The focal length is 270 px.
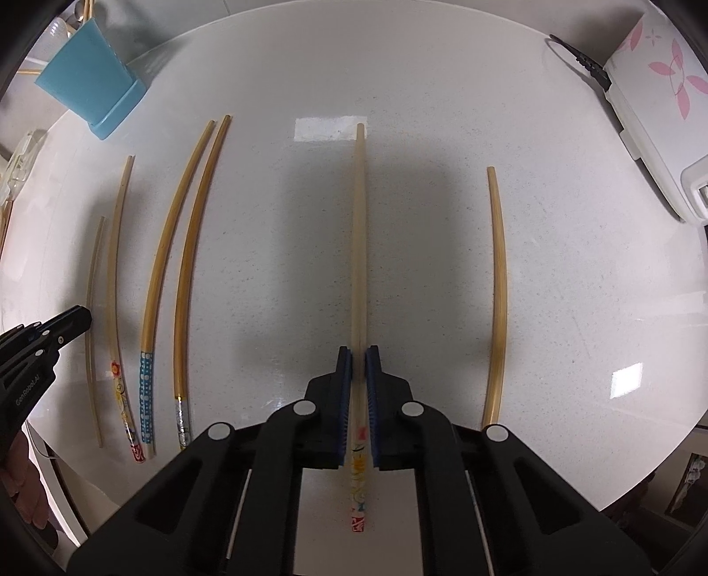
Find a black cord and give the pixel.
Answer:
[580, 58]

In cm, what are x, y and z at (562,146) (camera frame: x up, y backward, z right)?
(11.1, -14.8, 15.7)

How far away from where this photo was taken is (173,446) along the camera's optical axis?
12.3cm

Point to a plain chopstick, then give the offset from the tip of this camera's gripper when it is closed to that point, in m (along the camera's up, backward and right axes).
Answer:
(499, 284), offset (0.039, -0.006, 0.074)

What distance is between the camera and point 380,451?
6.7 centimetres

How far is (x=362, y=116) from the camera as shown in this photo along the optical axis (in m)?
0.149

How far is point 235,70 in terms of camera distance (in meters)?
0.159

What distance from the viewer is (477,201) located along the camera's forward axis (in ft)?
0.462

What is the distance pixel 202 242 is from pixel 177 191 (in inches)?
1.86

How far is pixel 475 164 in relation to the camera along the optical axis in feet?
0.473

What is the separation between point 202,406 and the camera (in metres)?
0.128

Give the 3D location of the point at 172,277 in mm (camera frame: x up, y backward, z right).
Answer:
(7, -137, -115)

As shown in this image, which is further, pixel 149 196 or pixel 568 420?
pixel 149 196

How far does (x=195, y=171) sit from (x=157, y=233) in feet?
0.158

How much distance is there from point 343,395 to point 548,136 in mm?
223

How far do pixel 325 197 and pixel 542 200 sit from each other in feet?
0.450

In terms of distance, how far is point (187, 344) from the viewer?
0.132 meters

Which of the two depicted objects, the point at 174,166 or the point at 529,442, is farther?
the point at 174,166
